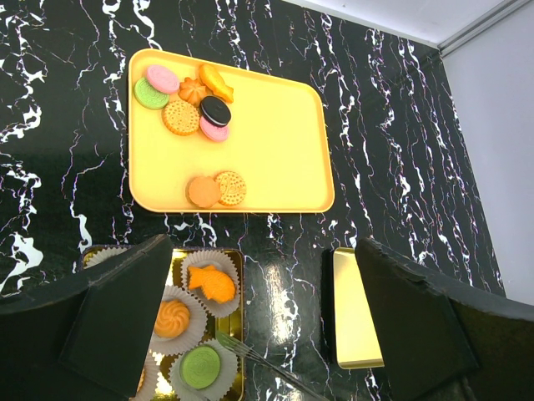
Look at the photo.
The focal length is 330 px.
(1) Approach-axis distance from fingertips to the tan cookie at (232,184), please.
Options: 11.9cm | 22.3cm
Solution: 22.3cm
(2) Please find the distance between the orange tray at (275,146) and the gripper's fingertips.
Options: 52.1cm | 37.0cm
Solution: 37.0cm
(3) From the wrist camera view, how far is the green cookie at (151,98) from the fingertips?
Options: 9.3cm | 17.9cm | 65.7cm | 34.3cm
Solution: 34.3cm
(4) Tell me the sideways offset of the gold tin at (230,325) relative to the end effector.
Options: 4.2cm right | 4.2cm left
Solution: 4.2cm left
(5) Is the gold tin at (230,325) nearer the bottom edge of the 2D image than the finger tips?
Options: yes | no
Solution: yes
